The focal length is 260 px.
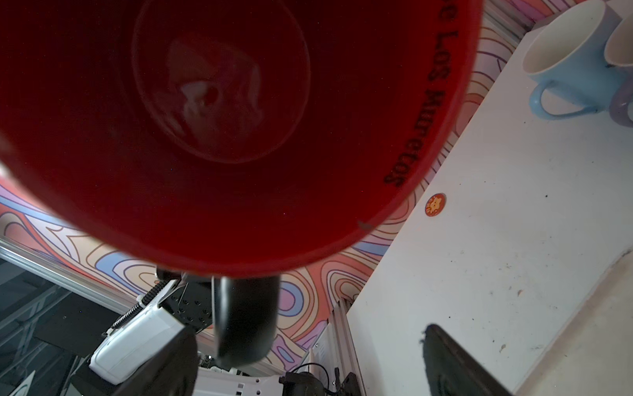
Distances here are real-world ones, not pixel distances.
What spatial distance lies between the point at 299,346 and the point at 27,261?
0.733 metres

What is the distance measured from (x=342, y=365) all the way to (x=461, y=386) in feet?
1.902

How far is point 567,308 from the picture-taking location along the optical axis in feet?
0.919

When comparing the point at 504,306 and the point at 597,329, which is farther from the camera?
the point at 504,306

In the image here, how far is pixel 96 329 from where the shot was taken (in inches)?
28.03

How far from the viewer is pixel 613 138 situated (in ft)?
1.029

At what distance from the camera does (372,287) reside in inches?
24.56

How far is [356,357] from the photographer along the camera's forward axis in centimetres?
55.8

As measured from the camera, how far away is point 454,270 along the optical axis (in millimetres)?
433

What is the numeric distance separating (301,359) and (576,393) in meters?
0.659

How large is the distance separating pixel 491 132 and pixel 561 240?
0.815 feet

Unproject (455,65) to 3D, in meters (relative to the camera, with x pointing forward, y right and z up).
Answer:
(0.067, 0.035, 0.032)

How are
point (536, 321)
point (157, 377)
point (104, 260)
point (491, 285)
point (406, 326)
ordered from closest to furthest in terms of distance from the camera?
point (157, 377), point (536, 321), point (491, 285), point (406, 326), point (104, 260)

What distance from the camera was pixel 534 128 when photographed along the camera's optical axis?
0.418 meters

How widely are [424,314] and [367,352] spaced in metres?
0.156

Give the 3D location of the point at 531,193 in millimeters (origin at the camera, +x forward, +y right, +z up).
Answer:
(373, 294, 6)

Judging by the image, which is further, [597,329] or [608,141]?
[608,141]

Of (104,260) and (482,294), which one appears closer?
(482,294)

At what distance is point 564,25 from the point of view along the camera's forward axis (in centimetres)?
32.6

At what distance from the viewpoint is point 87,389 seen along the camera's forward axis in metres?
0.321

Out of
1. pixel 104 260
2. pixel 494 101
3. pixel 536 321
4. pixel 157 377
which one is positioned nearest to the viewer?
pixel 157 377

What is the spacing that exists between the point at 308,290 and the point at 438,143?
0.705 m

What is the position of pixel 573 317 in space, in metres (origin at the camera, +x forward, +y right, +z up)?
(0.270, 0.249, -0.109)
